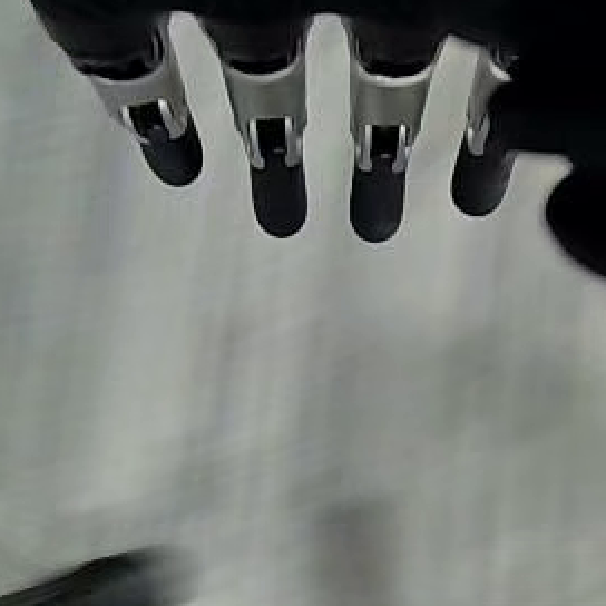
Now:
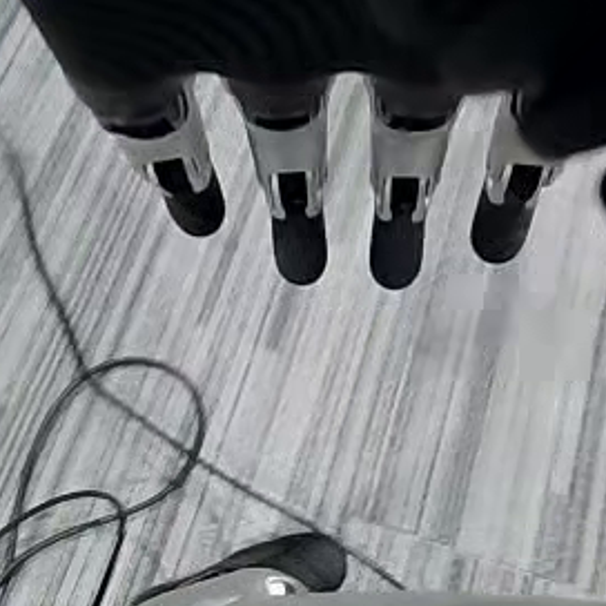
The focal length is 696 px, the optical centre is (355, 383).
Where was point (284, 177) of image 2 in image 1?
on the gripper
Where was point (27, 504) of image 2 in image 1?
out of view
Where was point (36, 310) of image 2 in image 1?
out of view
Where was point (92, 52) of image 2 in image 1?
on the gripper
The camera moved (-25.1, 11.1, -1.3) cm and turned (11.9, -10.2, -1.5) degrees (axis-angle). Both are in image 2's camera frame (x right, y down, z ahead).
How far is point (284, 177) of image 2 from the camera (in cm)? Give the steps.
In image 1: it moves with the camera, so can't triangulate
Depth by eye: about 14.8 cm
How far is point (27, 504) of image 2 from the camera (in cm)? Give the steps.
In image 1: out of view, so can't triangulate
Depth by eye: about 59.4 cm
